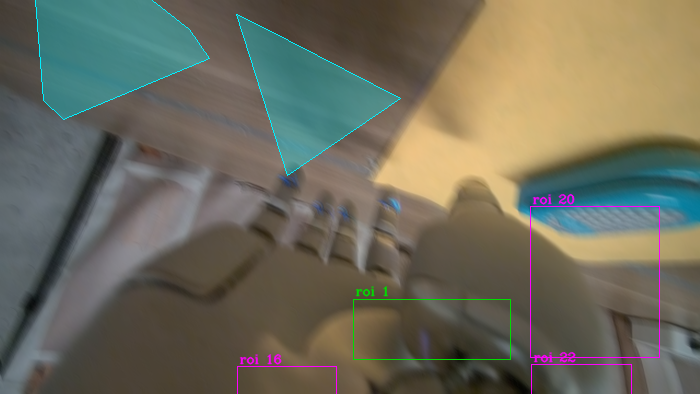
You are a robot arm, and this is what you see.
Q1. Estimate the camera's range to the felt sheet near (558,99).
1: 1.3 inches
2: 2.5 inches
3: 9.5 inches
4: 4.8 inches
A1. 4: 4.8 inches

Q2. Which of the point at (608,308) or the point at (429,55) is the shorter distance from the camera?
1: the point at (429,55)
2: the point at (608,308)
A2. 1: the point at (429,55)

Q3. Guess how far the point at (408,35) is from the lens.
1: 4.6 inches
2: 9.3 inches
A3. 1: 4.6 inches

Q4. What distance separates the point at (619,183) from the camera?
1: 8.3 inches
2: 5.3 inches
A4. 2: 5.3 inches

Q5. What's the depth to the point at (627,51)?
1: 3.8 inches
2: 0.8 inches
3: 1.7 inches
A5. 1: 3.8 inches

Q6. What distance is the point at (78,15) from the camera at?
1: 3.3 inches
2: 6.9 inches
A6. 2: 6.9 inches

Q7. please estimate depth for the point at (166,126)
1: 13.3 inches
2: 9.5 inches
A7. 1: 13.3 inches

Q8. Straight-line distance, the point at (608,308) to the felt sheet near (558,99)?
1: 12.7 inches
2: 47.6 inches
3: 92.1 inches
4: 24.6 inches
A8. 4: 24.6 inches

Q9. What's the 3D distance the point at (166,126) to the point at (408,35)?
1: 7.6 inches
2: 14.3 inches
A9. 2: 14.3 inches

